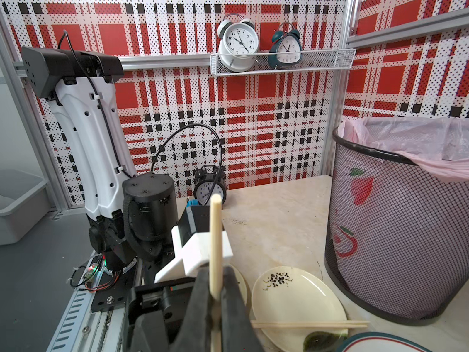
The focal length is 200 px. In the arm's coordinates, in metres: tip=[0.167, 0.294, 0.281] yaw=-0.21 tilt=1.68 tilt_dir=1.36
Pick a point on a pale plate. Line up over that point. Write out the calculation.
Pale plate: at (291, 296)
Where the gripper would land: below the image
Error right in the image ~ 0.139 m
Error up in the image ~ 0.206 m
Image right, in the arm's axes = (cos(yaw), sin(yaw)) = (cos(-0.21), sin(-0.21)) = (0.978, -0.208)
Image up, in the arm's axes = (-sin(yaw), cos(yaw)) = (0.208, 0.978)
Move = error right * image right + error up * image up = 0.139 * (0.978, -0.208) + 0.206 * (0.208, 0.978) = (0.179, 0.173) m
Target = tip + move = (0.167, 0.294) + (0.179, 0.173) = (0.346, 0.467) m
Length of the move = sqrt(0.179**2 + 0.173**2) = 0.249 m
Lined up to begin with (within 0.02 m)? 0.249 >= 0.02, so no
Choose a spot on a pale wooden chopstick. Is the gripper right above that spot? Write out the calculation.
Pale wooden chopstick: at (347, 324)
Where the gripper would land: below the image
Error right in the image ~ 0.204 m
Error up in the image ~ 0.145 m
Image right, in the arm's axes = (cos(yaw), sin(yaw)) = (cos(-0.21), sin(-0.21)) = (0.978, -0.208)
Image up, in the arm's axes = (-sin(yaw), cos(yaw)) = (0.208, 0.978)
Move = error right * image right + error up * image up = 0.204 * (0.978, -0.208) + 0.145 * (0.208, 0.978) = (0.230, 0.099) m
Target = tip + move = (0.167, 0.294) + (0.230, 0.099) = (0.397, 0.393) m
Length of the move = sqrt(0.230**2 + 0.099**2) = 0.250 m
Lined up (within 0.02 m)? 0.250 >= 0.02, so no
